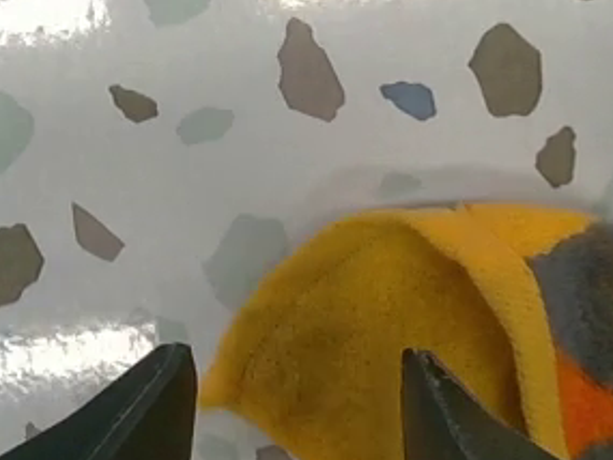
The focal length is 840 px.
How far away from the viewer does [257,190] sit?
0.17 meters

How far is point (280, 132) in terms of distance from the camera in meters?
0.17

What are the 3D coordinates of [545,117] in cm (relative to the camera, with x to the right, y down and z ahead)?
(5.0, -2.3, 17.2)

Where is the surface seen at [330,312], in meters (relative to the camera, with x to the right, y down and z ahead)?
(0.005, 0.017, 0.174)

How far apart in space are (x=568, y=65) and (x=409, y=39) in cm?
3.3

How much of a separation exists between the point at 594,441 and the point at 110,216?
106 mm

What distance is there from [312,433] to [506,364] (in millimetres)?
46

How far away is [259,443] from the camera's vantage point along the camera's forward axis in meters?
0.18

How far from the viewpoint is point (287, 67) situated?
6.67 inches

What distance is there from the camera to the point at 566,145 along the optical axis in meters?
0.17

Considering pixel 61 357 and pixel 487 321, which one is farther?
pixel 61 357

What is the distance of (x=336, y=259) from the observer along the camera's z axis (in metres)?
0.17

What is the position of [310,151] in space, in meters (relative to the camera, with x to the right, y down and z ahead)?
(0.001, -0.016, 0.173)

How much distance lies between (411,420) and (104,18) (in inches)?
3.90

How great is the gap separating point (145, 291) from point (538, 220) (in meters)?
0.08

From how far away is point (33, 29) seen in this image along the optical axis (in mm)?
168

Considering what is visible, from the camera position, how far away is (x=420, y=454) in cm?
11.2

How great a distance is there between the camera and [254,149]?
0.566ft

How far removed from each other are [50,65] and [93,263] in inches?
1.61
